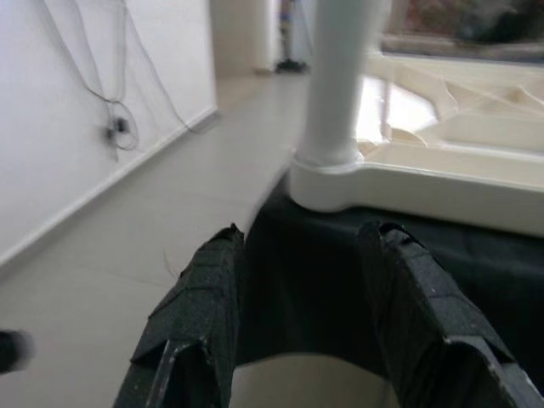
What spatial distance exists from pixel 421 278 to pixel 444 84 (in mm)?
492

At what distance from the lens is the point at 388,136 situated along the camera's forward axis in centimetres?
35.1

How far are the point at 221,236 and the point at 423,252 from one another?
0.168 ft

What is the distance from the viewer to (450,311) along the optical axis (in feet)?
0.207

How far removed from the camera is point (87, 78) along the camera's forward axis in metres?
1.281

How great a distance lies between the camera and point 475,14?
100.6cm

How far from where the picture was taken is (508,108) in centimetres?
41.7

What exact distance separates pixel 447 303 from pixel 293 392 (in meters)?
0.866

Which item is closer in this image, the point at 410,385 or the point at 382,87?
the point at 410,385

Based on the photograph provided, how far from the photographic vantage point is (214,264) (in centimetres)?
7.8

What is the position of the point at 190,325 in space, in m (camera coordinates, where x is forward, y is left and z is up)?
(0.063, 0.015, -0.023)

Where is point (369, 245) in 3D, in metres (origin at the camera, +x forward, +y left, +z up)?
(0.092, -0.026, -0.012)

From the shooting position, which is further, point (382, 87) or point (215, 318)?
point (382, 87)

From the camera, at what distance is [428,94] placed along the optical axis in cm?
48.8

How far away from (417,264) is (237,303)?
4.4 centimetres

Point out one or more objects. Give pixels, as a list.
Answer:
- rounded corner socket [327,182]

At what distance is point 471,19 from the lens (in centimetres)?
101.8
